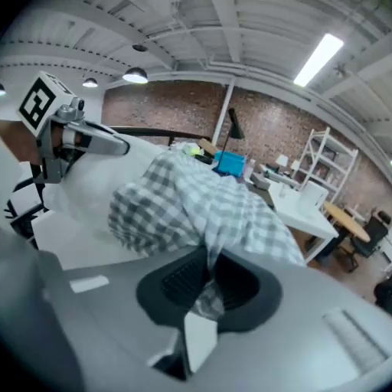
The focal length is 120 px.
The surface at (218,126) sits 2.4 metres from the camera.
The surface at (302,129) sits 1.7 metres from the camera.
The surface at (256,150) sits 2.4 metres from the camera.
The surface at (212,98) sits 2.3 metres from the camera.
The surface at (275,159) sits 2.3 metres from the camera.
